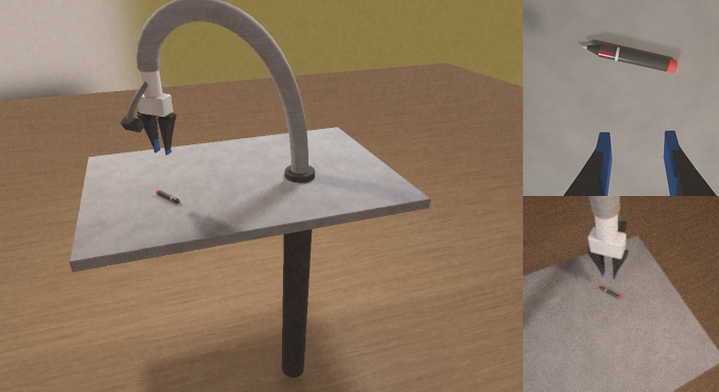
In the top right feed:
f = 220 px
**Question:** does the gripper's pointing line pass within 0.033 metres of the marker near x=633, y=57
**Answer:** Yes

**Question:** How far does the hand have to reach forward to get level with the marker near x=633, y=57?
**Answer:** Approximately 120 millimetres.

